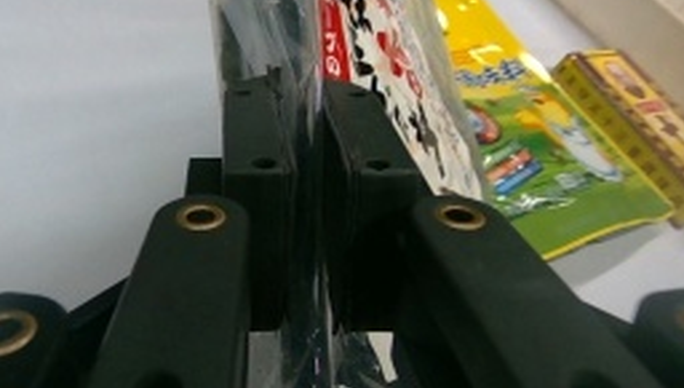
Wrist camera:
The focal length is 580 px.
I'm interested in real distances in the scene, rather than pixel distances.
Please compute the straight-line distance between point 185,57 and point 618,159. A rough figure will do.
25 cm.
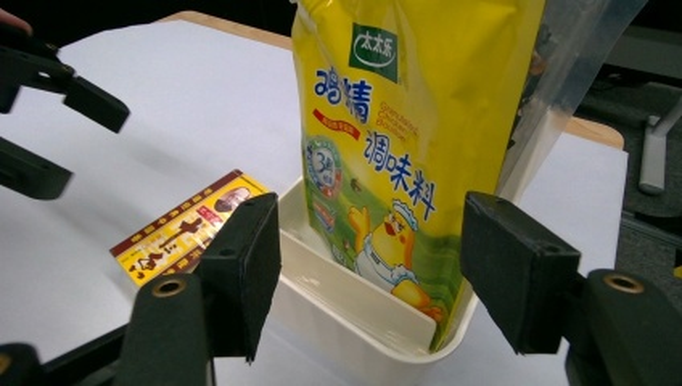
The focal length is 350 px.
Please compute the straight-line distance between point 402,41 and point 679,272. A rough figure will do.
136 cm.
